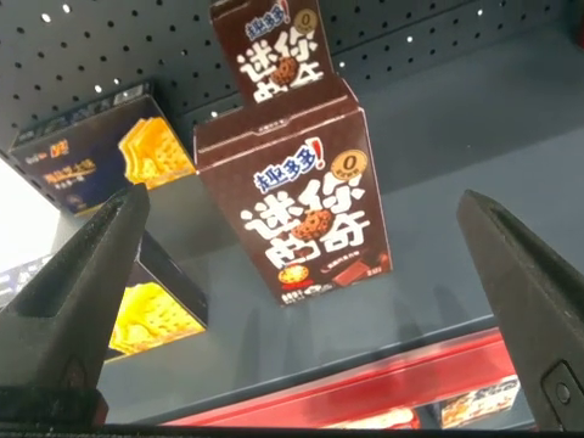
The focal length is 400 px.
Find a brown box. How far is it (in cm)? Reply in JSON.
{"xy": [284, 152], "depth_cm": 20.4}
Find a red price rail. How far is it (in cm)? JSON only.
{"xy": [437, 371], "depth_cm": 26.7}
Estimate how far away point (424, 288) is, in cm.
29.3
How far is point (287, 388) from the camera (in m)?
0.27
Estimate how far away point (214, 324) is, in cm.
32.7
